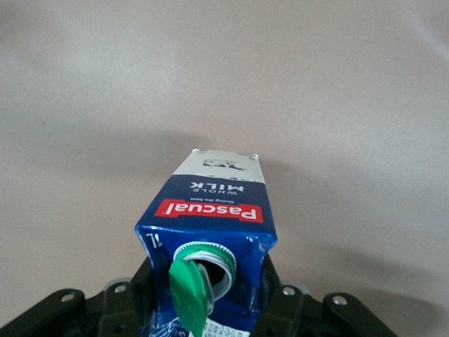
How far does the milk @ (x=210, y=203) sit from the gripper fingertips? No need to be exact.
5 cm.
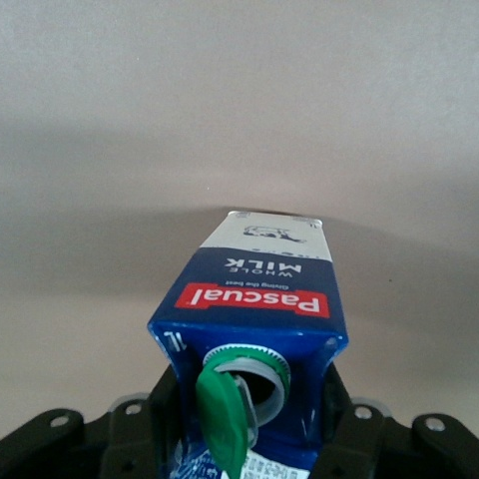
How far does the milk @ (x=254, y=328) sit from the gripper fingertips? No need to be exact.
5 cm.
